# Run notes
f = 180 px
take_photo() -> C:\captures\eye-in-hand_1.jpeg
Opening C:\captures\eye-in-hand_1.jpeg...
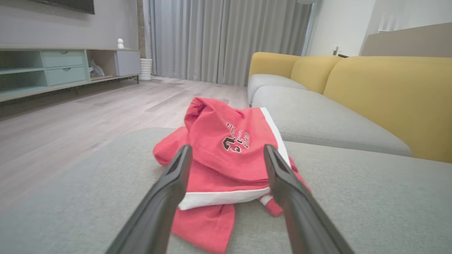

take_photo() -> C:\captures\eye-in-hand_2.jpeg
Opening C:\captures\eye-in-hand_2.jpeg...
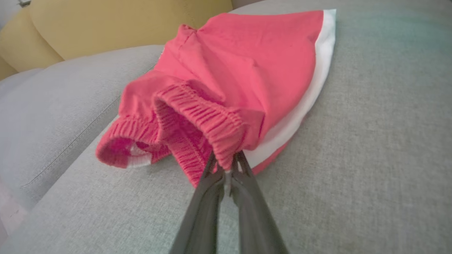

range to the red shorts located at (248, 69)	0.2 metres
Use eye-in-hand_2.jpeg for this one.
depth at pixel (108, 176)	0.2 metres
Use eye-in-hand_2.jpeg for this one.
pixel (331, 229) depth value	0.1 metres
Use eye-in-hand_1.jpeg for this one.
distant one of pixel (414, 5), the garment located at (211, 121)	pixel (414, 5)
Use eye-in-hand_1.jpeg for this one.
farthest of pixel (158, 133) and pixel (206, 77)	pixel (206, 77)
